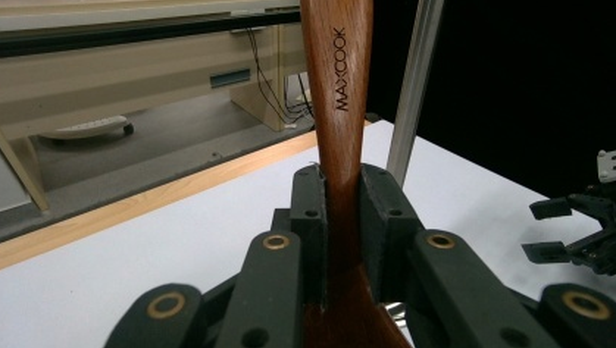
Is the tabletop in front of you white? Yes, the tabletop is white.
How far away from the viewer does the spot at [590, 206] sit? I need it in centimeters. around 36.7 centimeters
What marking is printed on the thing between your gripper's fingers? The word MAXCOOK is printed on it in dark letters.
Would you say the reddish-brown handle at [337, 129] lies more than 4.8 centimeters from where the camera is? yes
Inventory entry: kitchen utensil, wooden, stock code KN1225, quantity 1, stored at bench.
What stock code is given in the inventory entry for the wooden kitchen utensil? The stock code is KN1225.
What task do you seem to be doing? Gripping a wooden kitchen utensil
